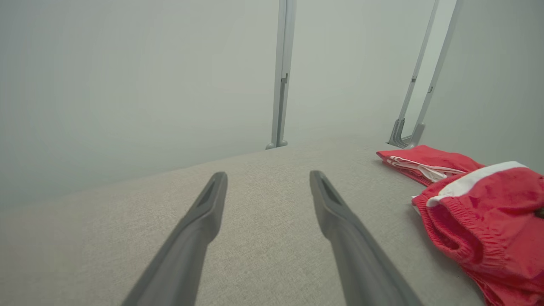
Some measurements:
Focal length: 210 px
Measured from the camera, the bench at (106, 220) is 25.0 centimetres away.
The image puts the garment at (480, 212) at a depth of 21.3 centimetres.
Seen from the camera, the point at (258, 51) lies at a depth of 69.0 centimetres.
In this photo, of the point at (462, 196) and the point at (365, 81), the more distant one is the point at (365, 81).
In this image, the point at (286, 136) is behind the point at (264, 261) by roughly 70.3 centimetres.
